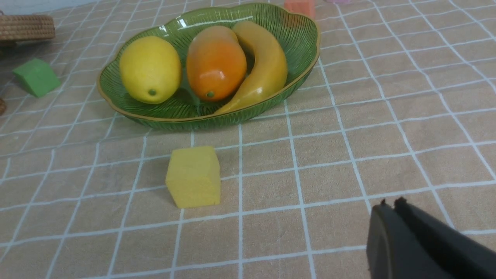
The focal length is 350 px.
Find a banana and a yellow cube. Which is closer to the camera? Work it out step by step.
Banana: pixel (264, 81), depth ≈ 34.0 cm
Yellow cube: pixel (193, 171), depth ≈ 26.7 cm
Depths: 26.7 < 34.0
Answer: yellow cube
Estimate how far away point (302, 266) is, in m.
0.23
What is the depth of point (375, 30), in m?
0.45
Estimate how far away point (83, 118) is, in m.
0.41
